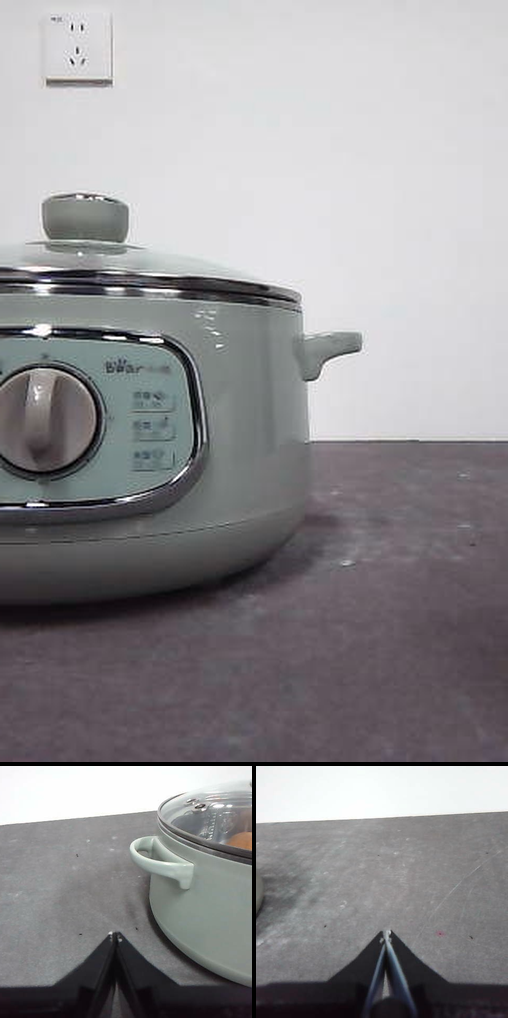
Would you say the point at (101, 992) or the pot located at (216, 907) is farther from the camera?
pot located at (216, 907)

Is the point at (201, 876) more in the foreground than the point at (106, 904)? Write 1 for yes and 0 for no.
1

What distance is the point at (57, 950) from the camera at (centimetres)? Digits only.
28

